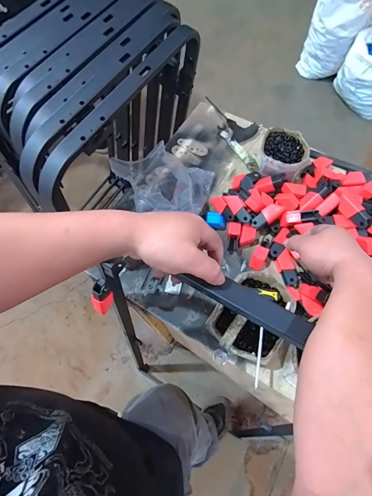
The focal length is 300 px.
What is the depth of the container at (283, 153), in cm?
78.1
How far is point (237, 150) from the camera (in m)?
0.83
